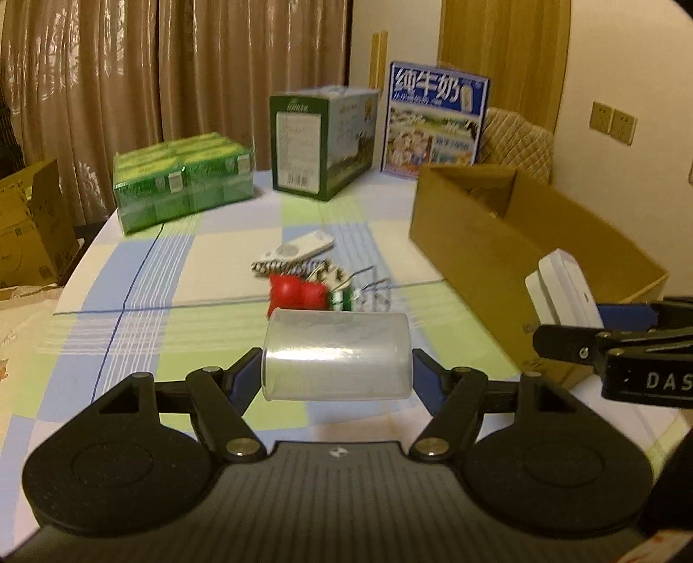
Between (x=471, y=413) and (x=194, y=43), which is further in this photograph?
(x=194, y=43)

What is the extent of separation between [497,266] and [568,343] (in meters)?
0.20

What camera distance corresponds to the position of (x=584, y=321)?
0.463 ft

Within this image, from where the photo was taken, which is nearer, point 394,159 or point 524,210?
point 524,210

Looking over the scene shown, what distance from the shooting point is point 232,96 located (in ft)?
4.17

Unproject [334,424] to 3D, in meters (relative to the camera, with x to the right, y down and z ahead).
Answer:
(-0.004, 0.128, 0.260)

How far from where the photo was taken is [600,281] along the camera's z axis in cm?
36.2

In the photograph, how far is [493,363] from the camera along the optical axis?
1.038 feet

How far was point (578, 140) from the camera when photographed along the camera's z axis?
29.68 inches

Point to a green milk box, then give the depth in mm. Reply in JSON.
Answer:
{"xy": [321, 143], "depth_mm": 541}

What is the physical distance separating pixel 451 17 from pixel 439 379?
0.86 m

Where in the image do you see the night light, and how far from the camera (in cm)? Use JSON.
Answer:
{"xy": [563, 288], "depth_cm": 14.7}

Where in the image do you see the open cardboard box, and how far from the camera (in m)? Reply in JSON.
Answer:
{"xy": [520, 243], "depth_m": 0.279}

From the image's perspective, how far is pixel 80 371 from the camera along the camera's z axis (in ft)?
0.87

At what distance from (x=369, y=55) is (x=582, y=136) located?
0.82 meters

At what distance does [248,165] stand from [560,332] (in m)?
0.56

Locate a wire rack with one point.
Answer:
(373, 288)

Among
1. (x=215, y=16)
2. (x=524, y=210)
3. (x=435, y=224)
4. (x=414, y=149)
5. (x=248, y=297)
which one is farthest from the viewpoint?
(x=215, y=16)

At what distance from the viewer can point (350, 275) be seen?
43.3 cm

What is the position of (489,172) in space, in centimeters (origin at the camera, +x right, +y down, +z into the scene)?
(24.9, -17.2, 47.4)

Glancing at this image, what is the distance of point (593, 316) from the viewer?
0.15m

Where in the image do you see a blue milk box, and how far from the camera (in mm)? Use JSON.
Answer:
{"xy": [435, 121], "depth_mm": 638}

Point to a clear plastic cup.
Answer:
(337, 354)
